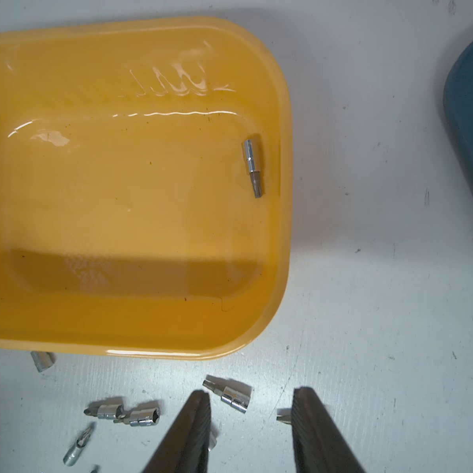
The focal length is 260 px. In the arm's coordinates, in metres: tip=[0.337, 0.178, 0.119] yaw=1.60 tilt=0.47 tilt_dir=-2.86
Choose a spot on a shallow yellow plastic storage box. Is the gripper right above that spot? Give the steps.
Shallow yellow plastic storage box: at (77, 227)
Going straight down, the gripper lands at: (245, 347)
Error right in the picture ≈ -0.139 m
Error up in the picture ≈ 0.061 m
Picture right, in the arm's axes = (cos(yaw), sin(yaw)) = (cos(1.60), sin(1.60)) = (-0.029, 1.000)
Picture up, in the arm's axes = (-sin(yaw), cos(yaw)) = (-1.000, -0.029)
Move = error right × picture right + error up × picture up = -0.139 × (-0.029, 1.000) + 0.061 × (-1.000, -0.029) = (-0.057, -0.141) m
New position = tip + move = (0.337, 0.178) + (-0.057, -0.141) = (0.280, 0.037) m
Distance to move = √((-0.057)² + (-0.141)²) = 0.152 m
Lined up (within 0.02 m)? 0.152 ≥ 0.02, so no
